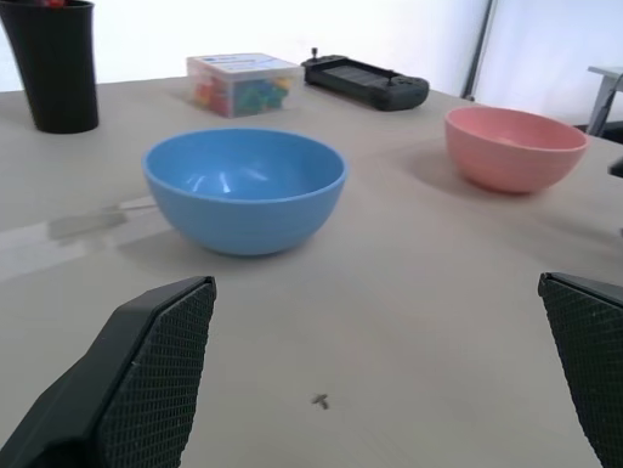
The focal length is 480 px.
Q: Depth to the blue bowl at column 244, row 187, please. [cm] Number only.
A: 39.4
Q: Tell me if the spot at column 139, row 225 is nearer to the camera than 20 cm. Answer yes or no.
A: No
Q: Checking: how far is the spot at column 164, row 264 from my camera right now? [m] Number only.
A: 0.321
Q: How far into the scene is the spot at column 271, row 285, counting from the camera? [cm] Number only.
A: 30.5
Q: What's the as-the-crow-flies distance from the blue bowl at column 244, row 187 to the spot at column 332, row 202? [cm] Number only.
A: 10.5
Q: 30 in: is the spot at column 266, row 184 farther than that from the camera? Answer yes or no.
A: No
